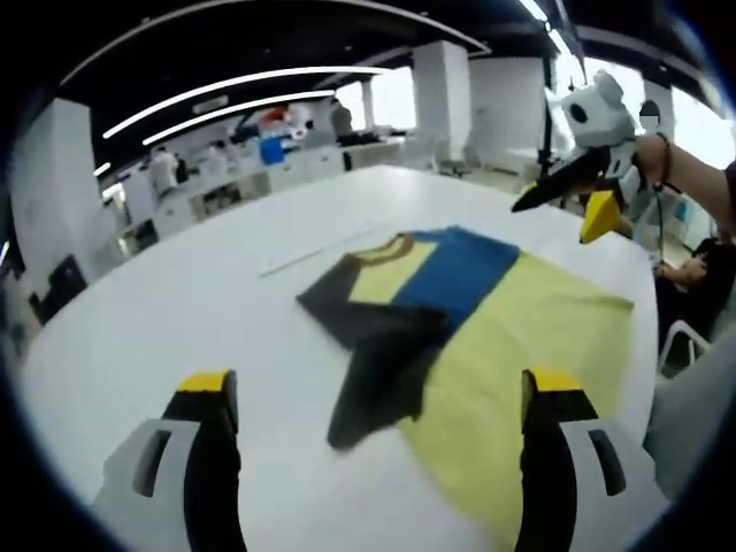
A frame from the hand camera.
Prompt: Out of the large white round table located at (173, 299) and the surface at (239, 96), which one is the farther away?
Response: The surface at (239, 96).

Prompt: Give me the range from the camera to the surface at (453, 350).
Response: 24 centimeters.

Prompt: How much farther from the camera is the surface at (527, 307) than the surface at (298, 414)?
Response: 8 centimeters.

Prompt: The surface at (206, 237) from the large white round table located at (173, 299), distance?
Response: 32 centimeters.

